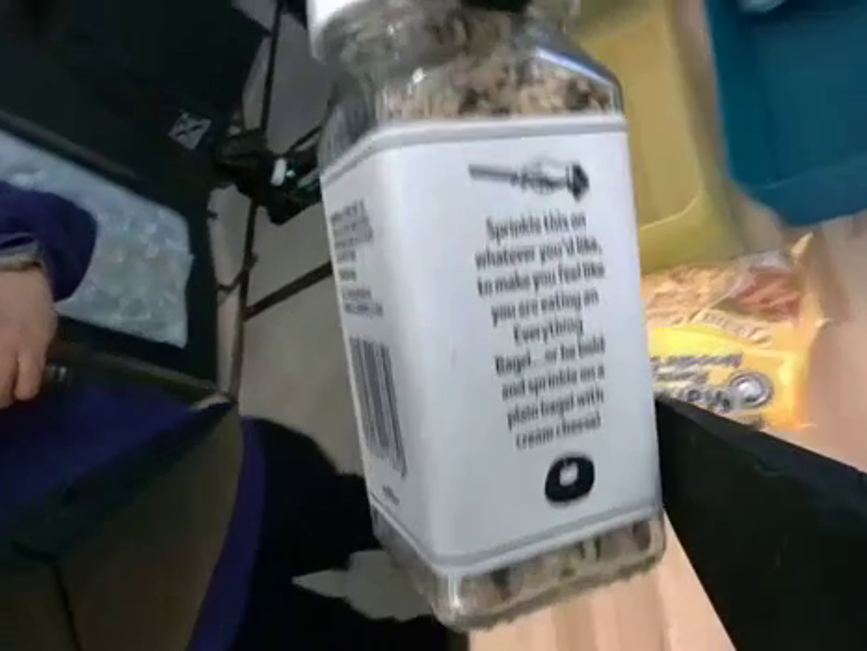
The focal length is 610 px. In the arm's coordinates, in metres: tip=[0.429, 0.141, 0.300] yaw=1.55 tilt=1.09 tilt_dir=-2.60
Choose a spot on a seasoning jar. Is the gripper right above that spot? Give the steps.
Seasoning jar: pixel (479, 183)
Where the gripper would land: (458, 433)
Error right in the picture ≈ 0.031 m
Error up in the picture ≈ 0.022 m
Picture right, in the arm's axes = (cos(yaw), sin(yaw)) = (cos(1.55), sin(1.55)) = (0.021, 1.000)
Picture up, in the arm's axes = (-sin(yaw), cos(yaw)) = (-1.000, 0.021)
Move = error right × picture right + error up × picture up = 0.031 × (0.021, 1.000) + 0.022 × (-1.000, 0.021) = (-0.021, 0.031) m
Goal = tip + move = (0.429, 0.141) + (-0.021, 0.031) = (0.408, 0.172) m
Distance to move = √((-0.021)² + 0.031²) = 0.037 m
Lined up (within 0.02 m)? 0.037 ≥ 0.02, so no
